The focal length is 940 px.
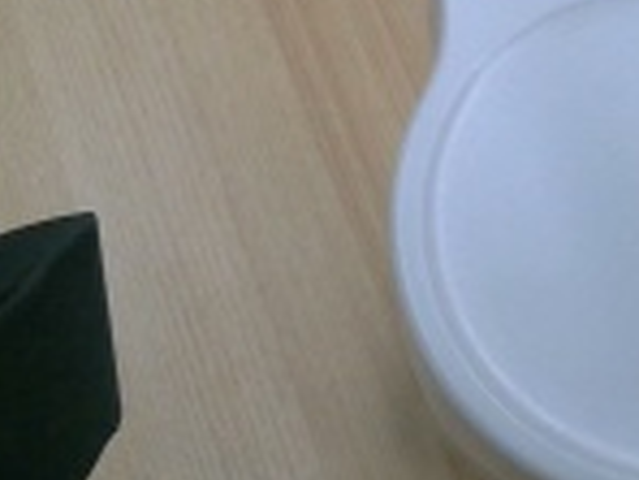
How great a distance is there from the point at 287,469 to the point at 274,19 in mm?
129

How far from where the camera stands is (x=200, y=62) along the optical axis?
28.1 centimetres

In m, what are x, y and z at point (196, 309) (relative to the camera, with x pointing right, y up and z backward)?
(-0.032, -0.018, -0.261)

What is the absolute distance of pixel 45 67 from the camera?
28.5 centimetres

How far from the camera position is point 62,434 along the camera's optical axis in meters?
0.083

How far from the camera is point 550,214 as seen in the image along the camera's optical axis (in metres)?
0.116

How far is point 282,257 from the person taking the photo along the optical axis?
0.263 m

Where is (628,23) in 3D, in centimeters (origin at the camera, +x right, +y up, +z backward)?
(4.0, 2.8, -11.7)

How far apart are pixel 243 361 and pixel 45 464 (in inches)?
6.89

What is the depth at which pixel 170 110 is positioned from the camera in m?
0.278

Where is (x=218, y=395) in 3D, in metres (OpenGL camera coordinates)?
(-0.025, -0.040, -0.254)

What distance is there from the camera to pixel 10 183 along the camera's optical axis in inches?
10.91

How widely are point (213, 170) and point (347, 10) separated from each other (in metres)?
0.063

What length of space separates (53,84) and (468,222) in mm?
197

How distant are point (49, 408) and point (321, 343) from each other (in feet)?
0.576

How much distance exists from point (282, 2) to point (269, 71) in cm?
2.3

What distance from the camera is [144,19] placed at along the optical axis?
286 mm

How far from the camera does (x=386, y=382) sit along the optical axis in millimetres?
249
